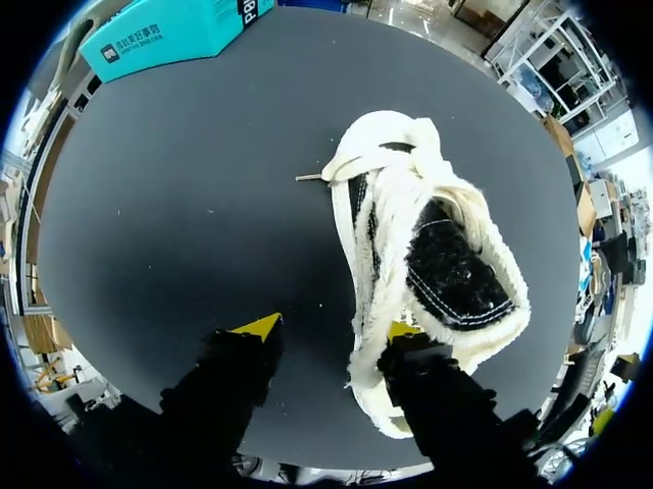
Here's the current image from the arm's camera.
[request] From this vantage point, how far off is the spot at pixel (x=381, y=205)? Give it in metres.
[reply] 0.093 m.
[request] For the spot at pixel (x=420, y=360) and the spot at pixel (x=503, y=165), which is farther from the camera?
[reply] The spot at pixel (x=503, y=165).
[request] Let me check the distance from the spot at pixel (x=488, y=290) to the spot at pixel (x=284, y=307). Give it in metres.
[reply] 0.137 m.
[request] Compare the depth of the spot at pixel (x=292, y=311) and the spot at pixel (x=488, y=290); which is closer to the camera?
[reply] The spot at pixel (x=488, y=290).
[request] From where this photo was taken, how far away is the spot at pixel (x=309, y=261)? Give it in metres.
[reply] 0.164 m.
[request] how far away is the spot at pixel (x=284, y=307) from the camera in this shot
Give it in metres.
[reply] 0.157 m.
